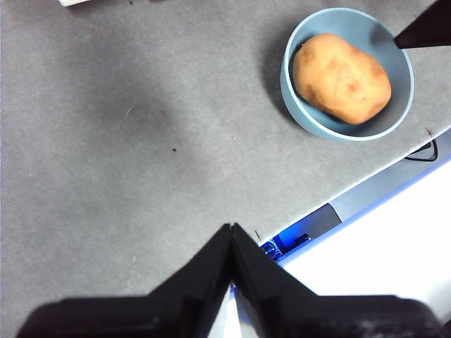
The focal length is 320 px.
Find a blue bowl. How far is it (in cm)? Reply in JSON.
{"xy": [354, 26], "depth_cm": 28.9}
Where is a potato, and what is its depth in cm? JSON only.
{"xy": [339, 77], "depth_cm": 26.2}
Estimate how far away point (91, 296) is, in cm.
25.5
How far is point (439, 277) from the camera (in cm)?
33.1
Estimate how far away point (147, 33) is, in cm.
29.9
